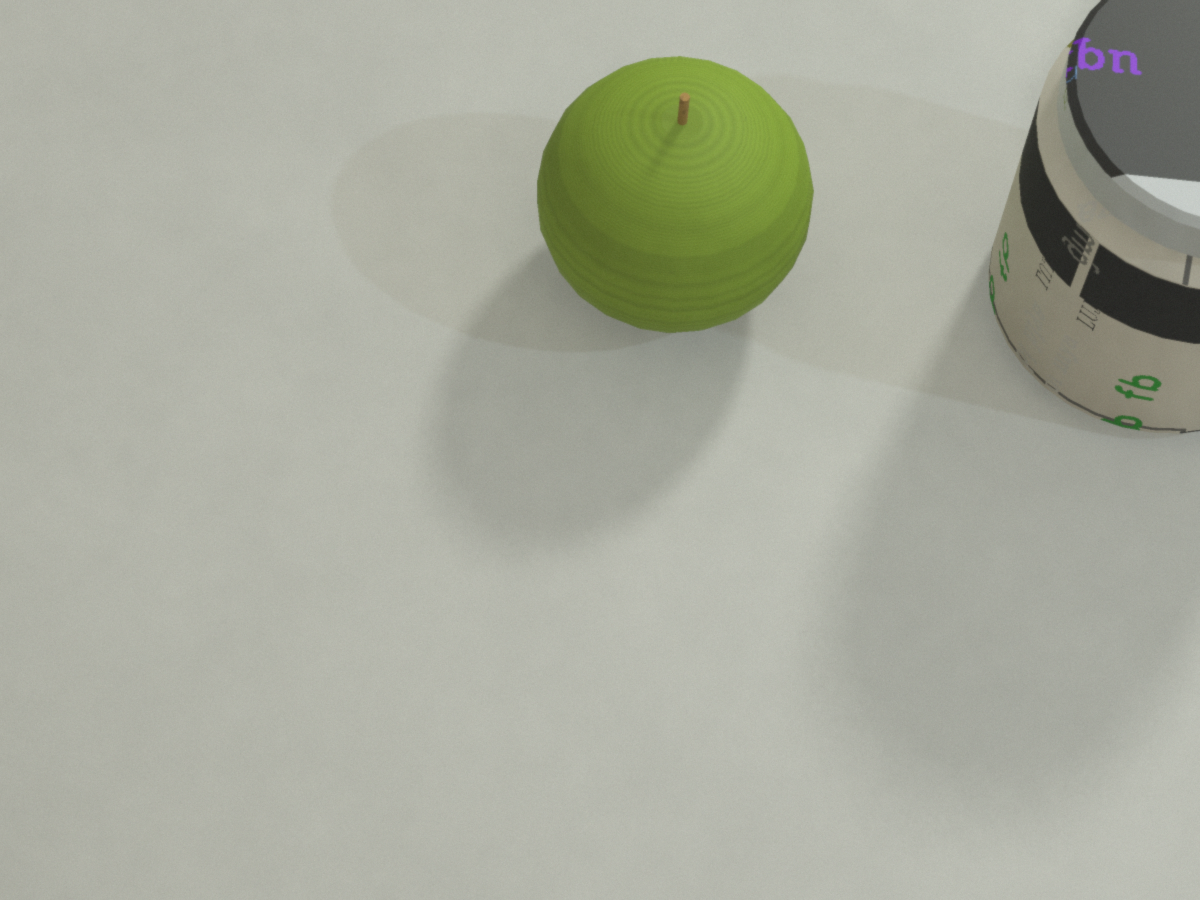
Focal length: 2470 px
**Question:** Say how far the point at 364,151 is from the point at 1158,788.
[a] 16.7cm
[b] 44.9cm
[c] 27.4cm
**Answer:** c

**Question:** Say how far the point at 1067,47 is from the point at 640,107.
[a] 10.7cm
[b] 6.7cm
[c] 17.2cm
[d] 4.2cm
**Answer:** a

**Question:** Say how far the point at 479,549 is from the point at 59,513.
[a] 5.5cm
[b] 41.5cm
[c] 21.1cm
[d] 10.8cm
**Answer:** d

